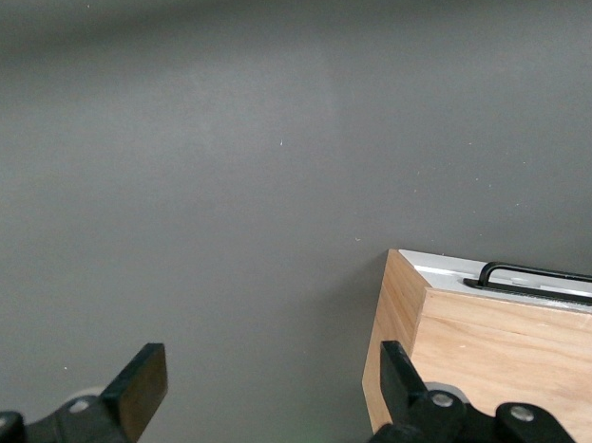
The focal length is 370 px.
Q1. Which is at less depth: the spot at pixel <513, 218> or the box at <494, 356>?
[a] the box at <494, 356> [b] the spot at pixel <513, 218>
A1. a

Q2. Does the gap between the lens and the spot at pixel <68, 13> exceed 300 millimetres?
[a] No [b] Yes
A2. b

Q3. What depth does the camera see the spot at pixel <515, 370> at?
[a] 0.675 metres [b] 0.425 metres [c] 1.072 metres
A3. b

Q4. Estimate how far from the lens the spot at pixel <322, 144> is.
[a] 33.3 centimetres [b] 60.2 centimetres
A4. b

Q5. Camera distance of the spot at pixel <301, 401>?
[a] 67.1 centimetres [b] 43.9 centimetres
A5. a

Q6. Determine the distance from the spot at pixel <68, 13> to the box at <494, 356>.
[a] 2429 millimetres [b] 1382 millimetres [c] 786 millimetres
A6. c

